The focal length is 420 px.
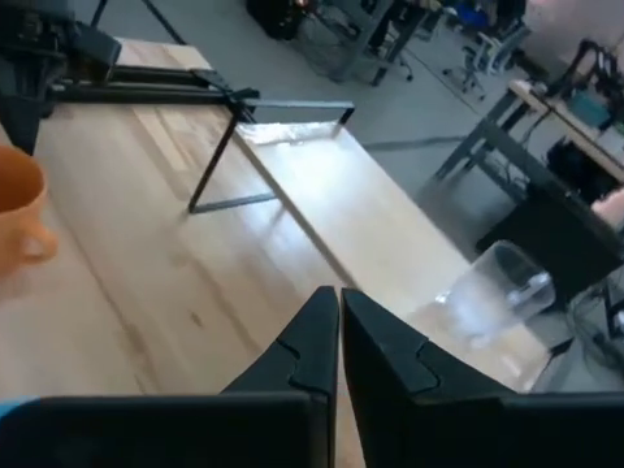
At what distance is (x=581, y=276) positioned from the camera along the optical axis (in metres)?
2.45

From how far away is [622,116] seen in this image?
280.2 centimetres

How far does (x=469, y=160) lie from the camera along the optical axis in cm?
333.8

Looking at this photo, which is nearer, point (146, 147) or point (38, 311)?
point (38, 311)

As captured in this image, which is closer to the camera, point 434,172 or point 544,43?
point 434,172

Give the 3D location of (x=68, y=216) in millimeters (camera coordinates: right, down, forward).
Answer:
(-269, -19, 462)

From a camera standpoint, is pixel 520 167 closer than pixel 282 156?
No

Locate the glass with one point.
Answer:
[495,293]

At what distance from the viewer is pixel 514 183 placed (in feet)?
10.32

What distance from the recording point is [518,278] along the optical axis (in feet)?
1.35

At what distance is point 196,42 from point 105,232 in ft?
8.53

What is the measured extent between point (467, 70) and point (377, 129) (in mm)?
2515

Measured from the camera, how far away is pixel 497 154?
3304 mm

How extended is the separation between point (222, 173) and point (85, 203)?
21.2 cm

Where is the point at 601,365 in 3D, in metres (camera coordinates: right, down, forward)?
(1.806, 0.825, 2.636)

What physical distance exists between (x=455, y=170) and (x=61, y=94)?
10.689 ft

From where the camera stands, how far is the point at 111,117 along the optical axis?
59.9 centimetres

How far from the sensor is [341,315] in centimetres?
9.4
